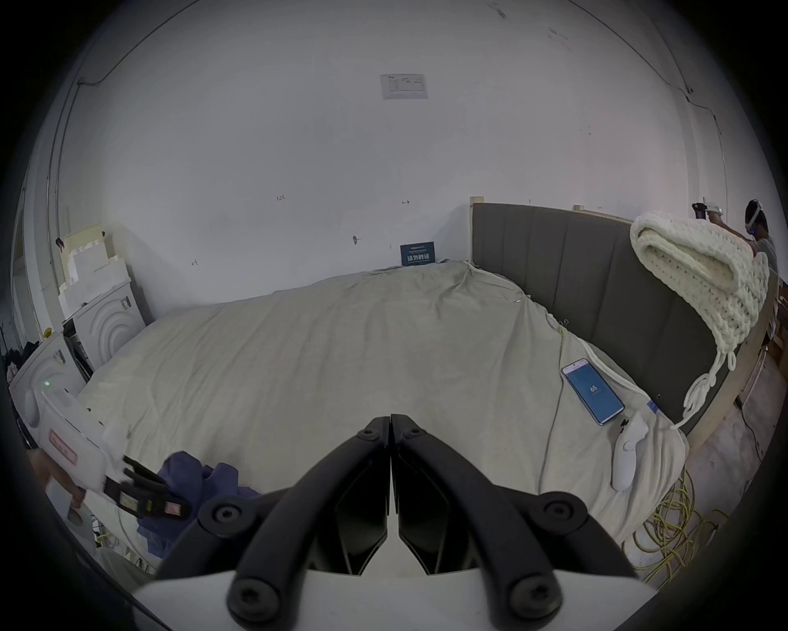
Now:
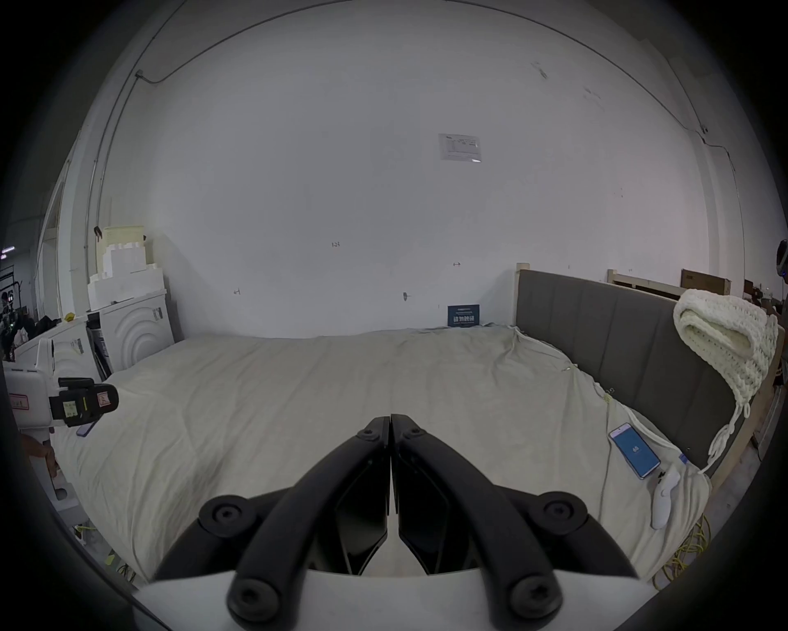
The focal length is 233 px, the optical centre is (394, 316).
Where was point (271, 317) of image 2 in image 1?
[229, 281]
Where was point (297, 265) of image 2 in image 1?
[246, 225]
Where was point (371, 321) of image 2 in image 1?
[324, 269]
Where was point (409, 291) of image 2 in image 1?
[359, 234]
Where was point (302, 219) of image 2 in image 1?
[246, 178]
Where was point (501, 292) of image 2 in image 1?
[456, 228]
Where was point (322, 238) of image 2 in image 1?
[267, 193]
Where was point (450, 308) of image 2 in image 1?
[402, 248]
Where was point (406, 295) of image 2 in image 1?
[356, 239]
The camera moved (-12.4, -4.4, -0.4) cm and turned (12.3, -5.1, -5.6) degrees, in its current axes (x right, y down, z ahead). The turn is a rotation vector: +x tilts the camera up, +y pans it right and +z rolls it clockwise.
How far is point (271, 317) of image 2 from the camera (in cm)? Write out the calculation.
Same point in image 1: (229, 281)
Lens distortion: too large to triangulate
Depth by eye ≈ 121.1 cm
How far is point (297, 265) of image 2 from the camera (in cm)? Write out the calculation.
Same point in image 1: (246, 225)
Lens distortion: too large to triangulate
Depth by eye ≈ 114.6 cm
